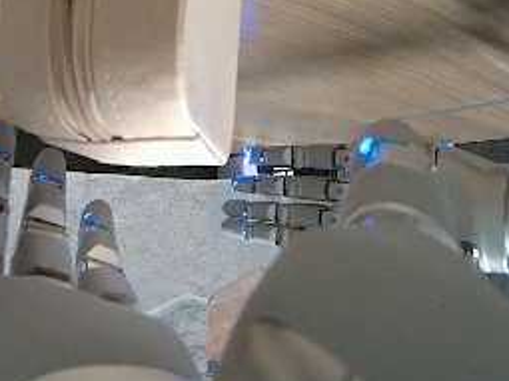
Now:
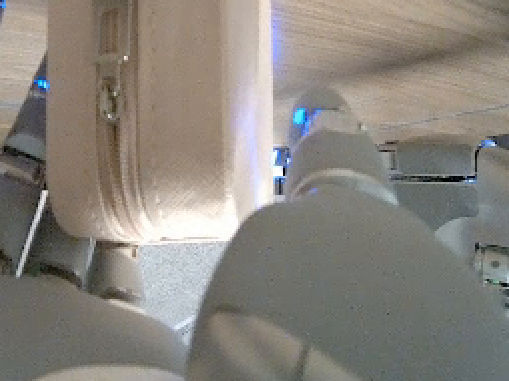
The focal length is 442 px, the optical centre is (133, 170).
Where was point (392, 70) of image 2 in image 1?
[366, 53]
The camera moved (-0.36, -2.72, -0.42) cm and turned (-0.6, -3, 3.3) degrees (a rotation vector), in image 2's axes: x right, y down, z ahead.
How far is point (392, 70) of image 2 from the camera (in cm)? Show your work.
Match in image 1: (366, 53)
Lens distortion: small, but non-square pixels can throw off triangulation
Estimated depth ≈ 32.5 cm
